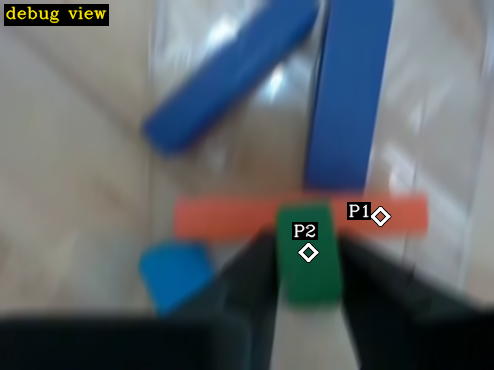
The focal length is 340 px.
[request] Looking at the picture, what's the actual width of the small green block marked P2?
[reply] Around 1.5 centimeters, I'd say.
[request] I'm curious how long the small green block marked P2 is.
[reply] Looks like 2.5 centimeters.
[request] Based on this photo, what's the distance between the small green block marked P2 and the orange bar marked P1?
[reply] Best guess: 5.1 centimeters.
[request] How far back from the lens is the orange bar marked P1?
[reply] Close to 12.2 centimeters.
